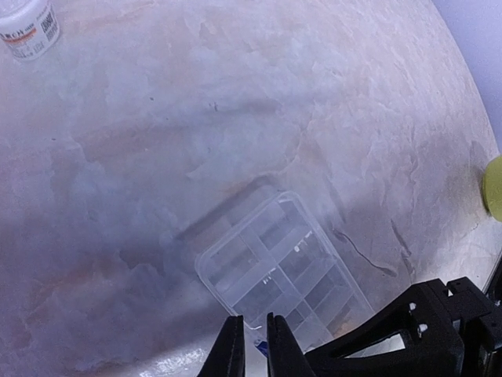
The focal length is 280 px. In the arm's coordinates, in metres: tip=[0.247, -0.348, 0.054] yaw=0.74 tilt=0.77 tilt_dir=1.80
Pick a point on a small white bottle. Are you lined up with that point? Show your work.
Small white bottle: pixel (37, 31)
Going straight down, the gripper lands at: (215, 302)
Offset right in the picture ≈ -0.108 m
Offset up in the picture ≈ 0.131 m
Picture right, in the arm's axes = (cos(yaw), sin(yaw)) = (cos(0.74), sin(0.74)) = (0.738, 0.674)
Picture up, in the arm's axes = (-sin(yaw), cos(yaw)) = (-0.674, 0.738)
Move = offset right · picture right + offset up · picture up = -0.108 · (0.738, 0.674) + 0.131 · (-0.674, 0.738) = (-0.168, 0.024) m
Goal = tip + move = (0.247, -0.348) + (-0.168, 0.024) = (0.079, -0.324) m
Distance to move = √((-0.168)² + 0.024²) = 0.170 m
Lined up (within 0.02 m)? 0.170 ≥ 0.02, so no
